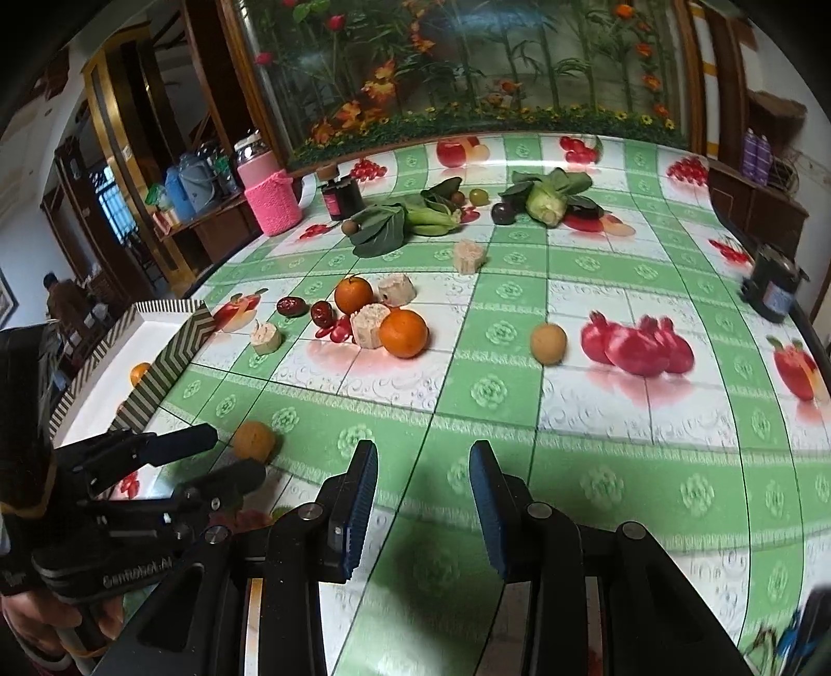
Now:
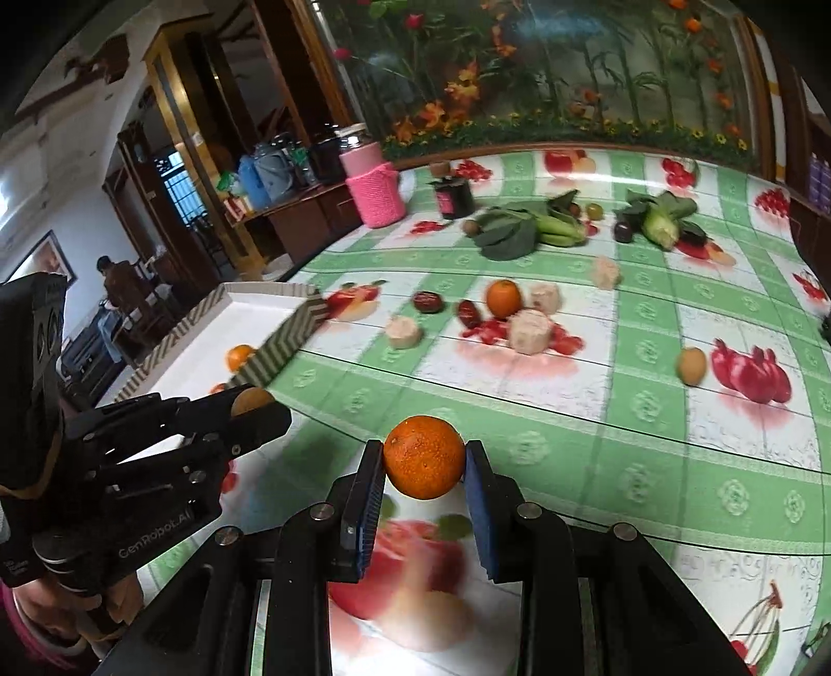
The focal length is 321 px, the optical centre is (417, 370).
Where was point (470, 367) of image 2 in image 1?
[318, 366]
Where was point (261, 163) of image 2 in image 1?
[185, 175]
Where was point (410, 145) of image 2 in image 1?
[327, 147]
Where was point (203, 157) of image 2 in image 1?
[132, 171]
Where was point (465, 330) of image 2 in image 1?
[320, 331]
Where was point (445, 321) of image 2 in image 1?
[307, 323]
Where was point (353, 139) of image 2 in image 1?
[248, 151]
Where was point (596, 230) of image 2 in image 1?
[477, 215]
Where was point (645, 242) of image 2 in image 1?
[528, 221]
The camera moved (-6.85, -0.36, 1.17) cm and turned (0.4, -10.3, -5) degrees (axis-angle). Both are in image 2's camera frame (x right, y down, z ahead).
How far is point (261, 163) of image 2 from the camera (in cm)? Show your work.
Same point in image 1: (185, 175)
Lens distortion: too large to triangulate
Depth by eye ~ 121.3 cm
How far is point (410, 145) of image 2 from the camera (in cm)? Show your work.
Same point in image 1: (327, 147)
Lens distortion: too large to triangulate
Depth by eye ~ 114.0 cm
